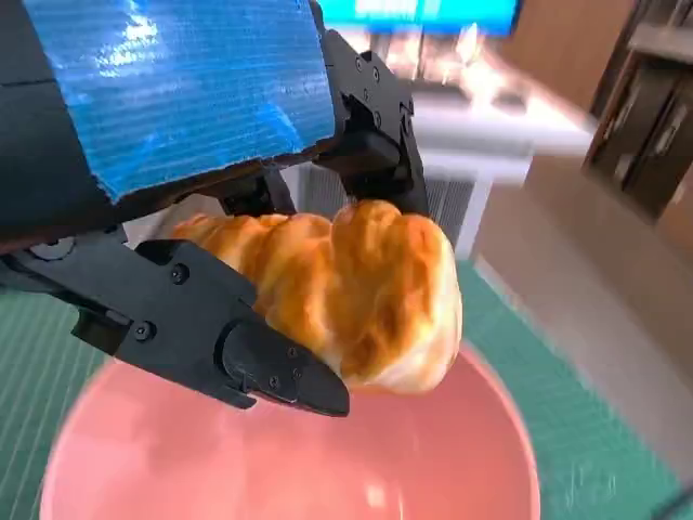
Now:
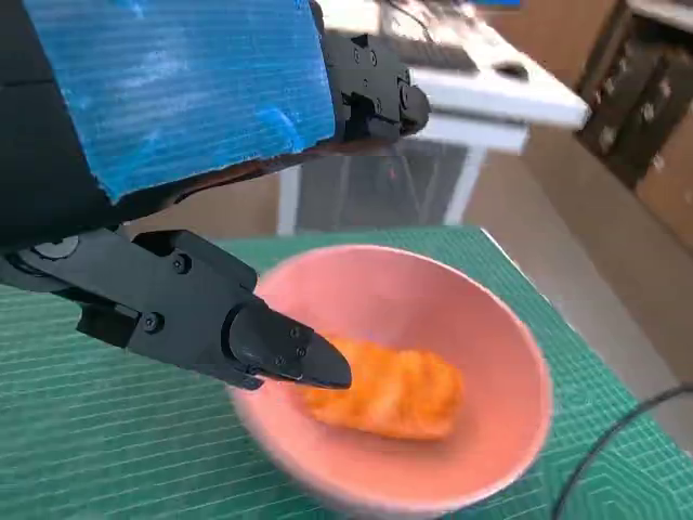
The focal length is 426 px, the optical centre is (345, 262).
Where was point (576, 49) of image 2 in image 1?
[580, 88]
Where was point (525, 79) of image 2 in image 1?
[522, 110]
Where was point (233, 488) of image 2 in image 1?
out of view
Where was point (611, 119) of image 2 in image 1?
[622, 155]
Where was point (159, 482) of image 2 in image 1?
out of view
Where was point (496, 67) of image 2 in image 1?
[492, 100]
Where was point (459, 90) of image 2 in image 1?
[452, 122]
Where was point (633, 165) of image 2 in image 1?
[650, 200]
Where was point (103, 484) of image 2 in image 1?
out of view
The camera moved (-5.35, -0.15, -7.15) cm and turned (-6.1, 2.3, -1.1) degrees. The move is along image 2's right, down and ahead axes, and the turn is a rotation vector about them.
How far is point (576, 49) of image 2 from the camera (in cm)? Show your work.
Match in image 1: (580, 88)
Lens distortion: small
Corrected for the turn = (580, 88) rotated by (6.1, -2.3, 1.1) degrees = (573, 42)
Parallax in y = 42 - 49 = -7 px, too small to triangulate
Depth by eye ≈ 235.0 cm
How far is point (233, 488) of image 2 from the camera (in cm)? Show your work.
Match in image 1: out of view, so can't triangulate
Depth by eye ≈ 27.5 cm
